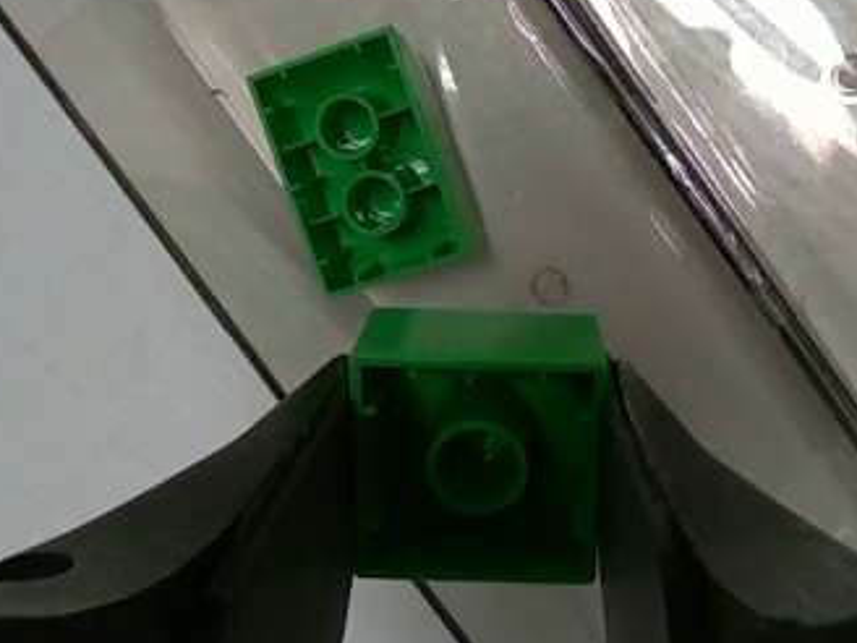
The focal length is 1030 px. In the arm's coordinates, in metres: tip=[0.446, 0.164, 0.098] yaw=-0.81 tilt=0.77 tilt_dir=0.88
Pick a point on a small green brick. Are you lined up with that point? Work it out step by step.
Small green brick: at (476, 403)
Where the gripper would land if it went straight down: (482, 382)
Offset right in the image ≈ 0.001 m
Offset up in the image ≈ 0.000 m
Image right, in the arm's axes = (cos(yaw), sin(yaw)) = (cos(-0.81), sin(-0.81)) = (0.689, -0.724)
Image up, in the arm's axes = (-sin(yaw), cos(yaw)) = (0.724, 0.689)
Move = offset right * image right + offset up * image up = 0.001 * (0.689, -0.724) + 0.000 * (0.724, 0.689) = (0.001, -0.001) m
Goal = tip + move = (0.446, 0.164) + (0.001, -0.001) = (0.447, 0.163) m
Distance to move = sqrt(0.001^2 + (-0.001)^2) = 0.001 m
Lined up (within 0.02 m)? 0.001 < 0.02, so yes
